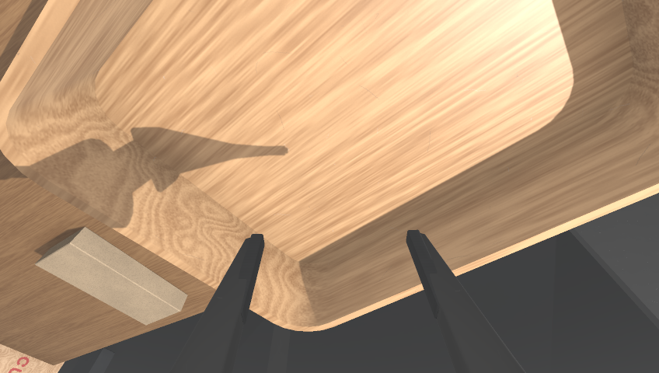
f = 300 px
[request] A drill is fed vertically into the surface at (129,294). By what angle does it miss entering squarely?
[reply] 0°
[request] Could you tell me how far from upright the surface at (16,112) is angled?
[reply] 0°
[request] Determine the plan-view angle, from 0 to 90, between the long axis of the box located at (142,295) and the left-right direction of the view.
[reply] 59°
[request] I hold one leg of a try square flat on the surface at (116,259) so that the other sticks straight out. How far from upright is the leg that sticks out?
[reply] 90°
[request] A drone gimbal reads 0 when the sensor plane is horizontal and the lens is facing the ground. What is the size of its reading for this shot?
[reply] 36°
